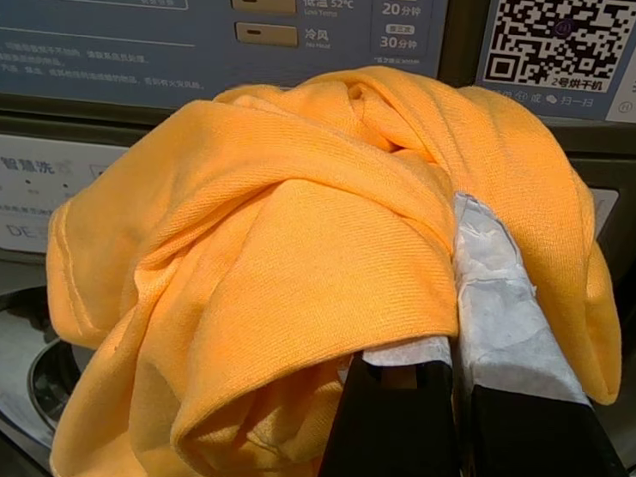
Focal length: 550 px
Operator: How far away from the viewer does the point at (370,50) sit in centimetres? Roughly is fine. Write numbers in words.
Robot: Twenty-five centimetres.
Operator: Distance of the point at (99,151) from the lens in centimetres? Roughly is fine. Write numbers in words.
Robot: Thirty-two centimetres.
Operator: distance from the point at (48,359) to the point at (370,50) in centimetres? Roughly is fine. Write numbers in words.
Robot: Forty-six centimetres.
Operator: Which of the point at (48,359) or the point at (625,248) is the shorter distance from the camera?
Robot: The point at (625,248).
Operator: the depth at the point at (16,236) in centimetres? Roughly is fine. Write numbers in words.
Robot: Forty centimetres.
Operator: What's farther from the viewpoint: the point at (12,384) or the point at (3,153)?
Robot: The point at (12,384).
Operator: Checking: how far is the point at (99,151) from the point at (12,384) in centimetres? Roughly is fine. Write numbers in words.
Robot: Forty centimetres.
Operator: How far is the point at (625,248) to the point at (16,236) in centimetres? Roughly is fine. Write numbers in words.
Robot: Forty-one centimetres.
